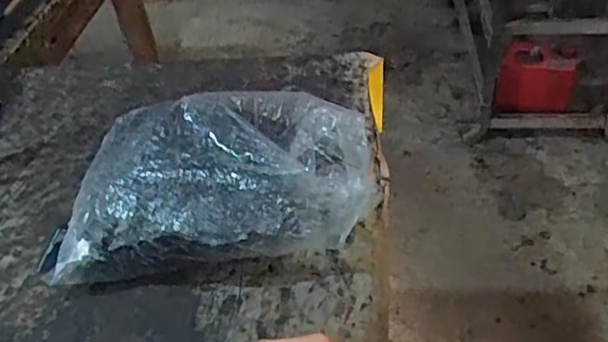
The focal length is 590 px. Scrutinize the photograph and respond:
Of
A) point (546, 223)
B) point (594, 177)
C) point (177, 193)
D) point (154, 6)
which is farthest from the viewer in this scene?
point (154, 6)

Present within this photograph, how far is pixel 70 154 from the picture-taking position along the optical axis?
69.0 cm

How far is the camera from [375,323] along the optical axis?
1.646 feet

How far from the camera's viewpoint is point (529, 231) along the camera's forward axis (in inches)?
63.05

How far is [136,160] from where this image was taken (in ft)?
1.76

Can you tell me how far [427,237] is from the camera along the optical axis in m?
1.58

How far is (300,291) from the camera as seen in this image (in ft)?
1.73

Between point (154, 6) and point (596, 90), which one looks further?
point (154, 6)

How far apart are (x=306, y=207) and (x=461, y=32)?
5.835 feet

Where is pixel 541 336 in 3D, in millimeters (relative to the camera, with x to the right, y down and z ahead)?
(533, 371, 1332)

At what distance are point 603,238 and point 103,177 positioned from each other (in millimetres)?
1412

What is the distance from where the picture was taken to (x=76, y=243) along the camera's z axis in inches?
20.90

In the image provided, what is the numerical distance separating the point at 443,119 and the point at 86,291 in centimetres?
157.8

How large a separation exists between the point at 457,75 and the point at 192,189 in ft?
5.34

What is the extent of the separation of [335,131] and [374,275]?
0.505 ft

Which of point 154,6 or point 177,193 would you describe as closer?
point 177,193

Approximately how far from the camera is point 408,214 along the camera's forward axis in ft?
5.36

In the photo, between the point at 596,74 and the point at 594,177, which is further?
the point at 596,74

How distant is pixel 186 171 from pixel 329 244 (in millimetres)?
146

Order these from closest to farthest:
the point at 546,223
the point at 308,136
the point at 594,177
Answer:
1. the point at 308,136
2. the point at 546,223
3. the point at 594,177

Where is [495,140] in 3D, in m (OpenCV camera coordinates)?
(0.591, -0.095, 1.840)

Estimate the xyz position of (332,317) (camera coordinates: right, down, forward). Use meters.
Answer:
(0.024, 0.123, 0.500)

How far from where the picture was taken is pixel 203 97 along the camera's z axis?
1.814 ft
